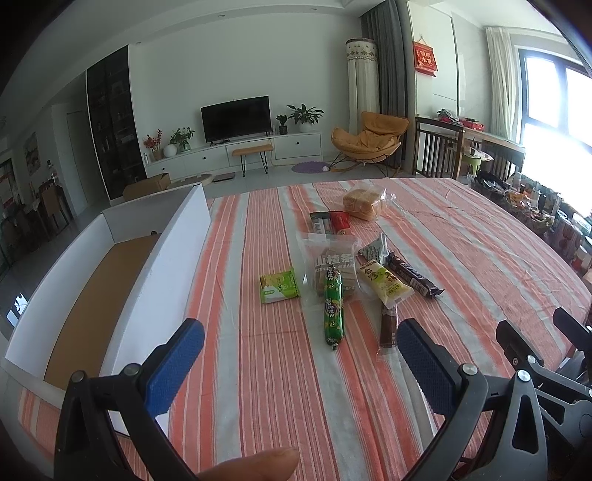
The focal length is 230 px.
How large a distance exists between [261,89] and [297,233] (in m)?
2.793

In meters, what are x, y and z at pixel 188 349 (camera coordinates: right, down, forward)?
(-0.048, 0.041, 0.084)

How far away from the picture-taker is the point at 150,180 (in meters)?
2.245

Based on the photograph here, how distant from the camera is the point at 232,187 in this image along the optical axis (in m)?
2.300

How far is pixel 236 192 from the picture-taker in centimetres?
214.4

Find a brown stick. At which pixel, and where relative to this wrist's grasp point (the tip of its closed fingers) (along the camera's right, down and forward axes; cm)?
(389,328), offset (10.3, 5.0, 11.0)

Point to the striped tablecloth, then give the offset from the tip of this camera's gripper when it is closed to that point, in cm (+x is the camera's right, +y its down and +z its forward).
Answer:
[259, 370], offset (-4.4, 9.2, 9.3)

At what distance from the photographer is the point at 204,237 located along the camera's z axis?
44.9cm

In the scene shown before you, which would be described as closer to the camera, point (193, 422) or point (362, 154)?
point (193, 422)

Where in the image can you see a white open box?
(96,270)

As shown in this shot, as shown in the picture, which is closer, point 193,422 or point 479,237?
point 193,422

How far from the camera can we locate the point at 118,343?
0.447 ft

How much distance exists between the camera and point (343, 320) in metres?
0.274

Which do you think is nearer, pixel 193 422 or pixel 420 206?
pixel 193 422

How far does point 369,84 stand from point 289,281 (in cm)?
291.1

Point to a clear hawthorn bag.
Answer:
(331, 259)

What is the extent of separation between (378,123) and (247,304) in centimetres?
263.9

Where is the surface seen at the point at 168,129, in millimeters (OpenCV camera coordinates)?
(-1733, -1659, 2318)

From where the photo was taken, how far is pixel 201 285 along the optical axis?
1.114 ft

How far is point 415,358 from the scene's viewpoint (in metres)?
0.083

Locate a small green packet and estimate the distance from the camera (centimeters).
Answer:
(279, 286), 31.9 centimeters

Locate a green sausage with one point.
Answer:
(333, 307)

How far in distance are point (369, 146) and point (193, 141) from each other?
2.188 meters
